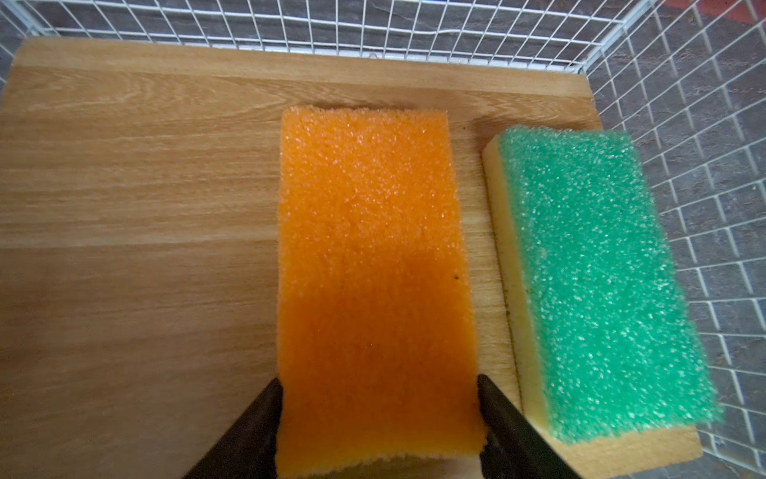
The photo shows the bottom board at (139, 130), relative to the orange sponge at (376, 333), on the left.
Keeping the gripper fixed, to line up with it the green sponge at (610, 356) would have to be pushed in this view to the left.
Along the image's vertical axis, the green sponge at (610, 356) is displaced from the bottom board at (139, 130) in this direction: down.
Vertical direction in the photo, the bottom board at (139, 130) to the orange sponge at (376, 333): down.
